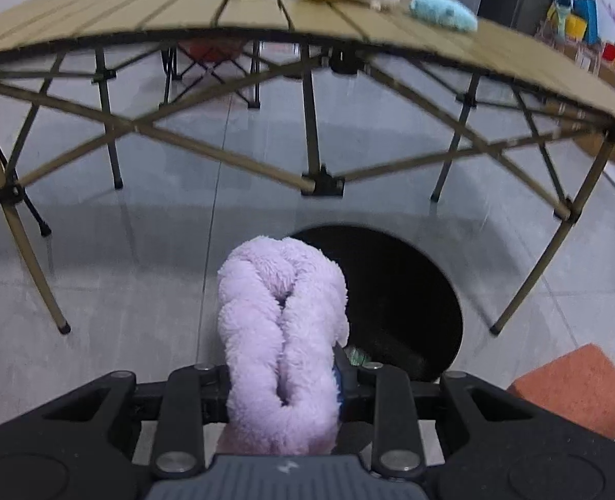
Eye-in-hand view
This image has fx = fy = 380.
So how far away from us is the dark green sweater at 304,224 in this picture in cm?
This image doesn't seem to have a dark green sweater in it.

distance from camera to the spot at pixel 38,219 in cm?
68.5 cm

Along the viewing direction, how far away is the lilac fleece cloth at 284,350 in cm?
11.4 cm

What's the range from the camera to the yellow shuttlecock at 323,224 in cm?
I can't see the yellow shuttlecock here.

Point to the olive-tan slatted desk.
138,16

